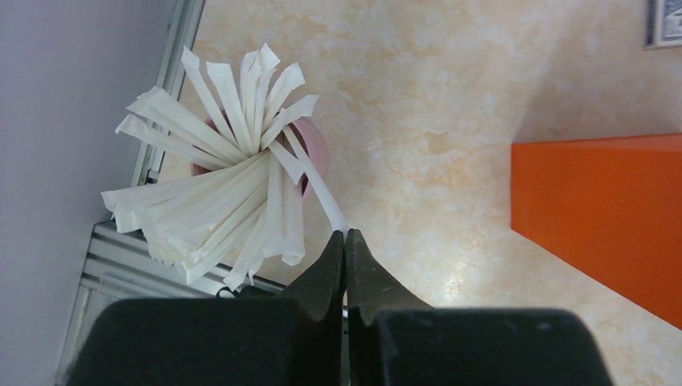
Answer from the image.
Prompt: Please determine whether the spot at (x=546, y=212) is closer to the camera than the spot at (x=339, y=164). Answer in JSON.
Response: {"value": true}

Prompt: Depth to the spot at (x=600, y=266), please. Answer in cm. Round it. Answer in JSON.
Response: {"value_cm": 28}

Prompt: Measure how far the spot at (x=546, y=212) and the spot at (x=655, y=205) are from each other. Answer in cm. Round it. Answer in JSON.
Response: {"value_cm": 14}

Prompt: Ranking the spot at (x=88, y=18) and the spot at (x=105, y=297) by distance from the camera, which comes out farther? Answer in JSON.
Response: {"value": "spot at (x=105, y=297)"}

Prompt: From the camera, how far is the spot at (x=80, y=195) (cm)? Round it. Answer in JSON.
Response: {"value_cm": 41}

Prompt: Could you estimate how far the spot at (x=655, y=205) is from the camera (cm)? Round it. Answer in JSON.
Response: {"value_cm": 22}

